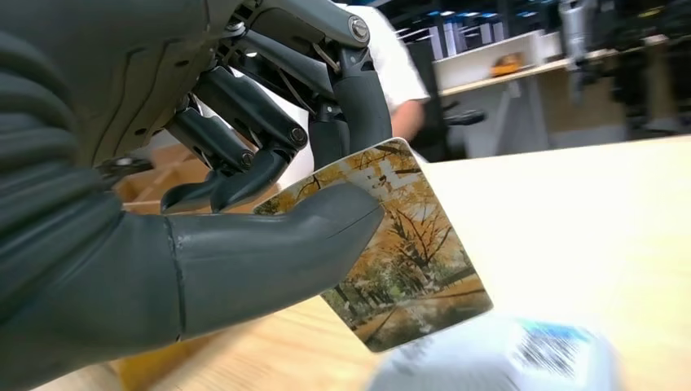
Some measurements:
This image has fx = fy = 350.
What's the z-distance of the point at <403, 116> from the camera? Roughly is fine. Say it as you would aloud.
eighty-four centimetres
